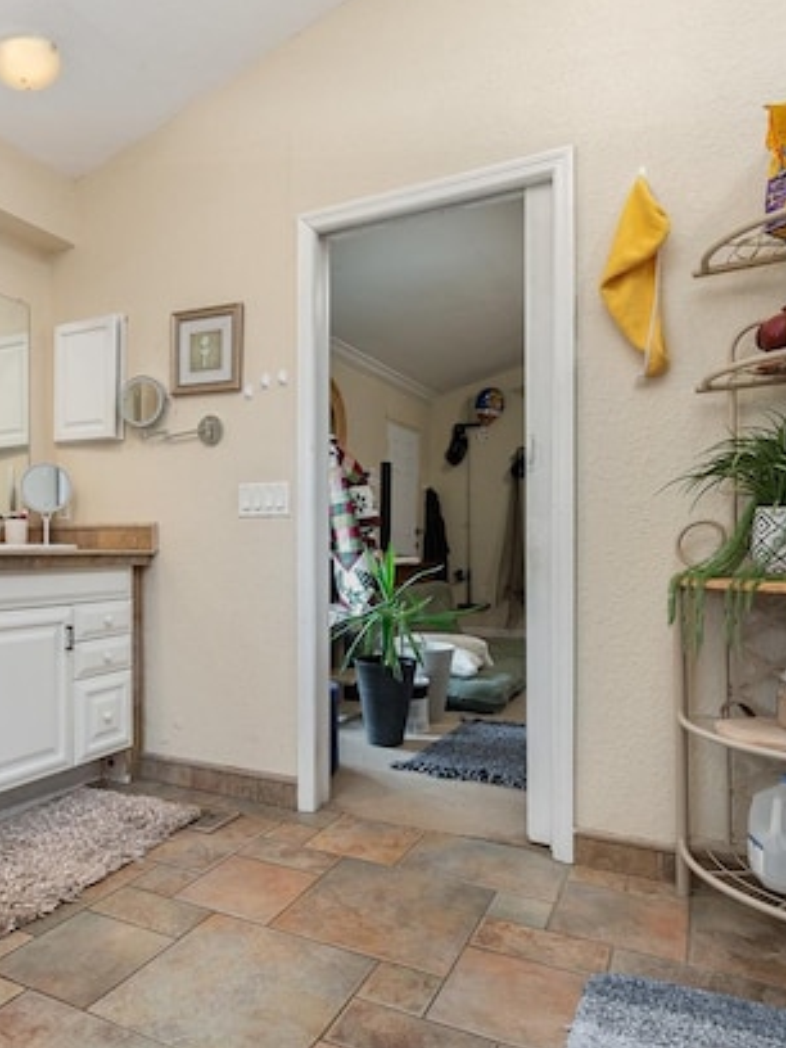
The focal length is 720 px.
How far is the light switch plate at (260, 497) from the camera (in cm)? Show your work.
Edge pixels: (236, 499), (290, 499)
Actual span ≈ 18.9 cm
Apparent span = 290 - 236 = 54 px
Distance from the camera = focal length * actual span / apparent span = 720 * 18.9 / 54 = 252.0 cm
